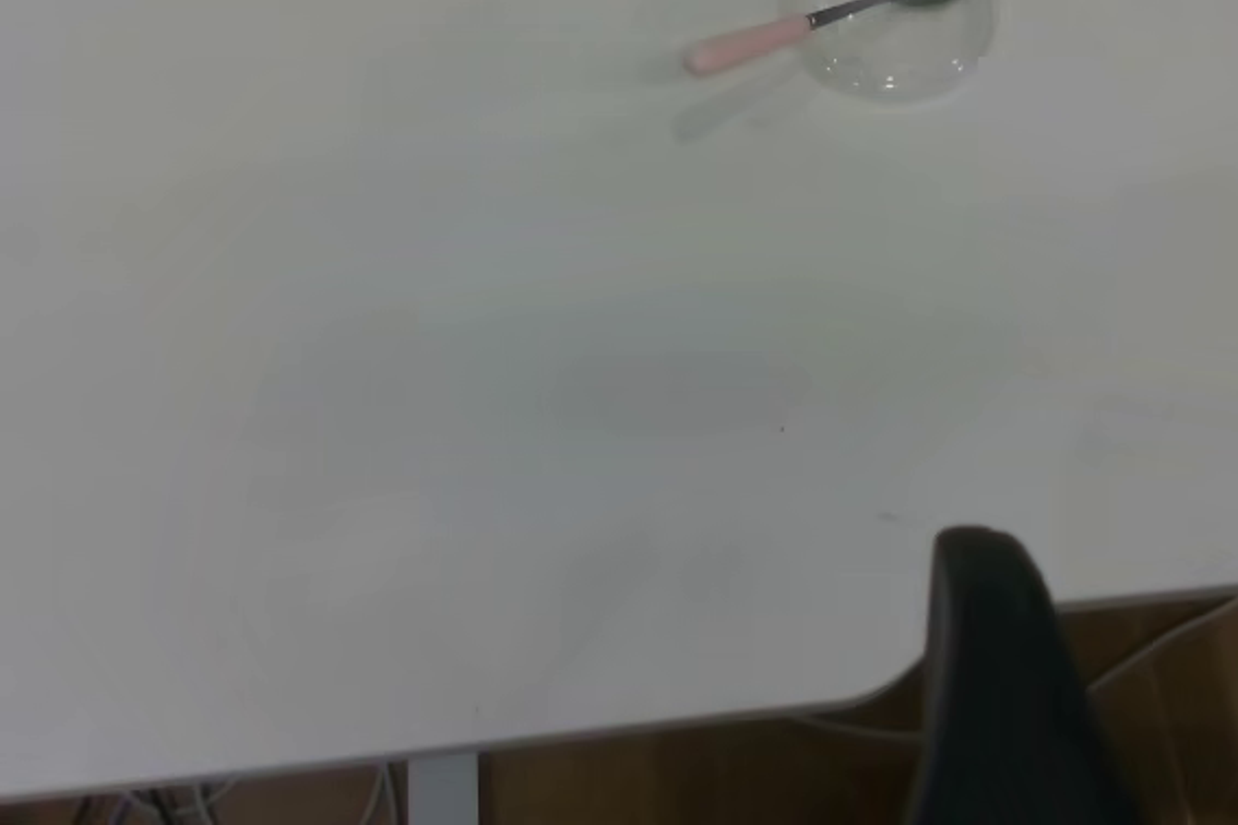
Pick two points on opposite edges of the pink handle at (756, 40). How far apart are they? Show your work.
Physical span: about 5.5 cm
Edges: (684, 65), (809, 23)
Span in the image = sqrt((809 - 684)^2 + (65 - 23)^2) = 132 px
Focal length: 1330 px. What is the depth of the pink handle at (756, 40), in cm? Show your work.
Depth = focal length * physical span / span in the image = 1330 * 5.5 / 132 = 55.4 cm
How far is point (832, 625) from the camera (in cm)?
45.7
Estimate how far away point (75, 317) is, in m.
0.506
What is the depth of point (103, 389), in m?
0.494
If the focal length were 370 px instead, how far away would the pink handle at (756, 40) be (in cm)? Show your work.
Depth = focal length * physical span / span in the image = 370 * 5.5 / 132 = 15.4 cm
